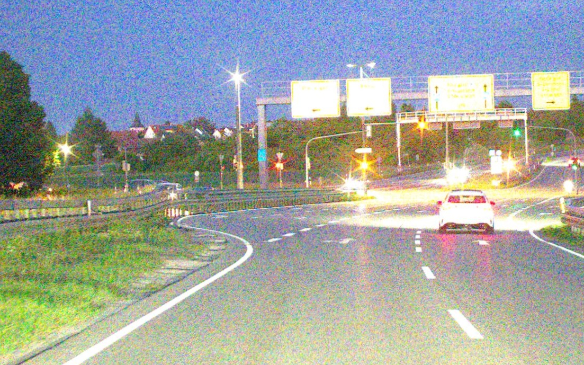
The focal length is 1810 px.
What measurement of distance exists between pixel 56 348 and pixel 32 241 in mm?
14992

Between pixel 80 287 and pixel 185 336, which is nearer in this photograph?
pixel 185 336

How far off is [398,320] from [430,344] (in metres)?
2.74

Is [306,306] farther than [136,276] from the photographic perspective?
No

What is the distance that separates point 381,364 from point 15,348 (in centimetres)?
359

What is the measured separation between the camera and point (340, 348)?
53.9 ft

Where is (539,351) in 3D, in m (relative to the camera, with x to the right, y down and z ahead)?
(2.21, 1.50, 16.13)

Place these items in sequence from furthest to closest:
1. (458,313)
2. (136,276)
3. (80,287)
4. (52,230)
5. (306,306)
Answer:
(52,230)
(136,276)
(80,287)
(306,306)
(458,313)

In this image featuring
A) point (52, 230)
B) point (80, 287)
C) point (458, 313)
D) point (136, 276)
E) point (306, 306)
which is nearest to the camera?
point (458, 313)

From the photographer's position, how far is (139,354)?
1605cm

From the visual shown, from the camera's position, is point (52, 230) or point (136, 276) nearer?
point (136, 276)

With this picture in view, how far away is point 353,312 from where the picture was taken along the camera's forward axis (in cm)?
2106

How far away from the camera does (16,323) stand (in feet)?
59.6

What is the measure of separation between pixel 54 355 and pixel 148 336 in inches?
75.8

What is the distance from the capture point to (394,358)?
1552 centimetres

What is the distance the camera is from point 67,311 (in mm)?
19717

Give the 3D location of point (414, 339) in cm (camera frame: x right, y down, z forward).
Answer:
(117, 150, 1737)

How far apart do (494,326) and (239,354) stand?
402 cm

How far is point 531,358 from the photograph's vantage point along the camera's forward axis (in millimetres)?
15436

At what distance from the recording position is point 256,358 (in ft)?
50.9

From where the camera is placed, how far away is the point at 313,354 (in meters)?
15.9

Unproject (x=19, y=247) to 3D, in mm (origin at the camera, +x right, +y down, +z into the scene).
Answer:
(-4828, 1142, 32294)

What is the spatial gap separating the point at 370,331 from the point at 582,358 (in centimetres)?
348
